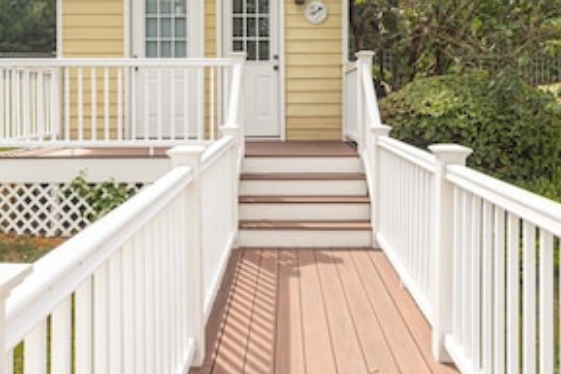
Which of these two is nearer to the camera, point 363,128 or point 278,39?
point 363,128

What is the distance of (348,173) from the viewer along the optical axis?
6683 millimetres

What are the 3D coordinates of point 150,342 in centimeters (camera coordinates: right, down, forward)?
(-46, 54, 236)

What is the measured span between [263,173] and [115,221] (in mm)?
4947

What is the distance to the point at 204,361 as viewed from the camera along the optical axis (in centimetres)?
342

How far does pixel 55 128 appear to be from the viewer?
707cm

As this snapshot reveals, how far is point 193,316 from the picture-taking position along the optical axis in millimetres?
3276

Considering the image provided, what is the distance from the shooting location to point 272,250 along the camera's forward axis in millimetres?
5814

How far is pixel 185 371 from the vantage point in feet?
10.1

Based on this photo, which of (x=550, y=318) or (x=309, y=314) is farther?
(x=309, y=314)

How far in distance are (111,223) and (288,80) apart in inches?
267

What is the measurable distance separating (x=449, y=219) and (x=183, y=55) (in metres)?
5.93

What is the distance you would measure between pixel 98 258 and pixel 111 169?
16.8ft

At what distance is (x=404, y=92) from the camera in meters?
7.26

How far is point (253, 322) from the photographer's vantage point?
4003 mm

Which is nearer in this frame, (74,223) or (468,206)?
(468,206)

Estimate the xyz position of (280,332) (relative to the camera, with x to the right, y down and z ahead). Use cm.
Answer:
(0, 83, 386)

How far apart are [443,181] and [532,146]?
383 cm

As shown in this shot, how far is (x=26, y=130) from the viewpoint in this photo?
665 centimetres

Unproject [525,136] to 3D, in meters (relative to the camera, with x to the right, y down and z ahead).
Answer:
(2.57, -0.55, 6.57)

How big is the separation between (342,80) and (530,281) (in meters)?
6.34

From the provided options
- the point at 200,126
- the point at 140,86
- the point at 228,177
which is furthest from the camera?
the point at 140,86

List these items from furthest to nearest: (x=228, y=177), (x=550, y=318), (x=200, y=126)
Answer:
(x=200, y=126)
(x=228, y=177)
(x=550, y=318)
